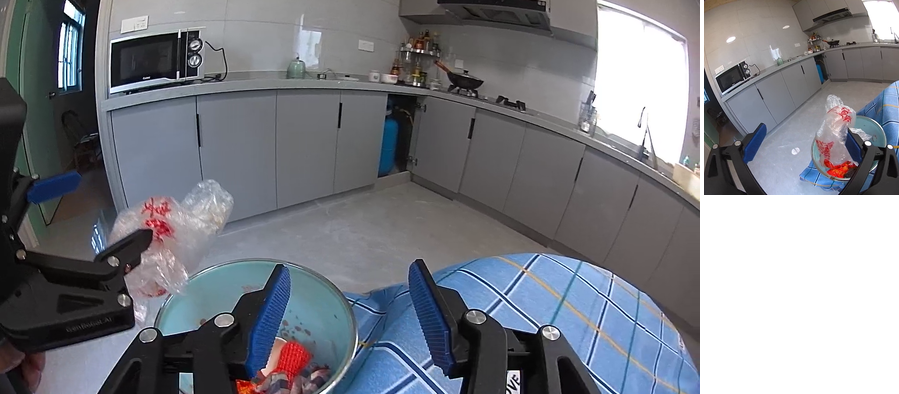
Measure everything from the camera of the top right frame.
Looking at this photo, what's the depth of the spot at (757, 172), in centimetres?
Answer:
68.4
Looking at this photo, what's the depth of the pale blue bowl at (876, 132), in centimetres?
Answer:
20.0
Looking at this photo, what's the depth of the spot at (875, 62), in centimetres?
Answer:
122.5
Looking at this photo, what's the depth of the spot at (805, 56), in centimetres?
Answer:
146.6
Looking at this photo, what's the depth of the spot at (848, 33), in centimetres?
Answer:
165.4
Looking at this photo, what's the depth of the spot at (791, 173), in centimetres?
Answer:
63.4
